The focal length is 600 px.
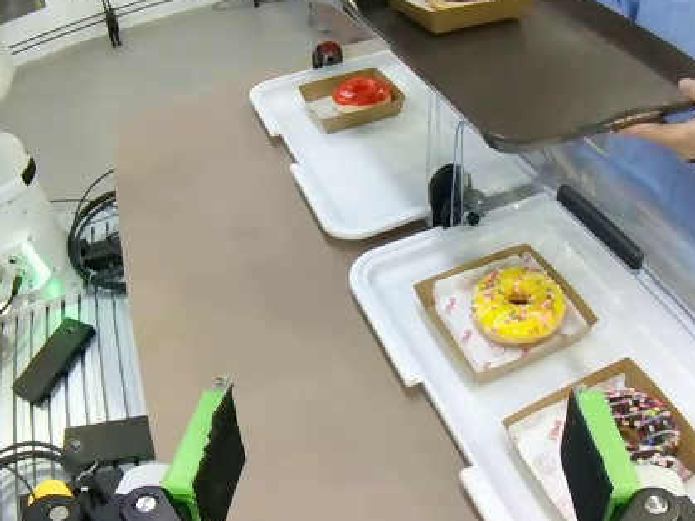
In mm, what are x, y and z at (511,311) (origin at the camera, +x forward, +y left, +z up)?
(571, -160, -50)

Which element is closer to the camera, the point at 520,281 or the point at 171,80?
the point at 520,281

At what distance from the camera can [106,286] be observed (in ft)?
3.004

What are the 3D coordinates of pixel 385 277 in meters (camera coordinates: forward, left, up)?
(0.650, -0.041, -0.019)

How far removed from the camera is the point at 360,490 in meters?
0.490

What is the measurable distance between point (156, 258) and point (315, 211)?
21.3cm

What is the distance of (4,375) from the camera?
2.647ft

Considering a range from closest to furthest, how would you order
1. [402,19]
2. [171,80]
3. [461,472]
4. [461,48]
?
[461,472] → [461,48] → [402,19] → [171,80]

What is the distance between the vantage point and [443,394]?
0.543 metres

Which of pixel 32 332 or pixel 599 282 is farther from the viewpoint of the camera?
pixel 32 332

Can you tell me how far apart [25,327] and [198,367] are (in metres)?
0.454

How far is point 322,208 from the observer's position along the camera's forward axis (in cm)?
73.4

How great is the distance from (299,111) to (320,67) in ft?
0.432

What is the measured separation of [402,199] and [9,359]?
64.6cm

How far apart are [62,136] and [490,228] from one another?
2903mm

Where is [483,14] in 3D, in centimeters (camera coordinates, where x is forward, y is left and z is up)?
(62.2, -15.1, 27.5)

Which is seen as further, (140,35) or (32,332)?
(140,35)

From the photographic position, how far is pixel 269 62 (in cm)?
326.4

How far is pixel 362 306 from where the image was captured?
0.607m

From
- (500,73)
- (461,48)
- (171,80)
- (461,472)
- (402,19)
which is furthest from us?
(171,80)

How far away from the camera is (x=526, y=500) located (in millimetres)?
454

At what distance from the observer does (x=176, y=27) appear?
393.6cm

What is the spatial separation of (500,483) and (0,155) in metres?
0.797
